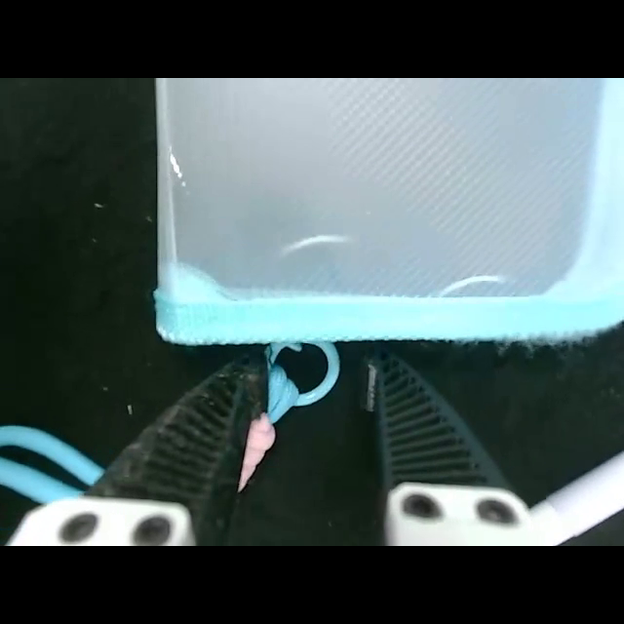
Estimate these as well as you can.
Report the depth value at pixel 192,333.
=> 12.0 cm
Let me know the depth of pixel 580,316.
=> 12.5 cm
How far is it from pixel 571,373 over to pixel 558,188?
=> 5.5 cm
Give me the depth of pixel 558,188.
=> 12.4 cm
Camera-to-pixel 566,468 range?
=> 13.9 cm
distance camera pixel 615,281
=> 12.5 cm
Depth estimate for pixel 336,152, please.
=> 11.9 cm
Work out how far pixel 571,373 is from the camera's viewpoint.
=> 13.4 cm
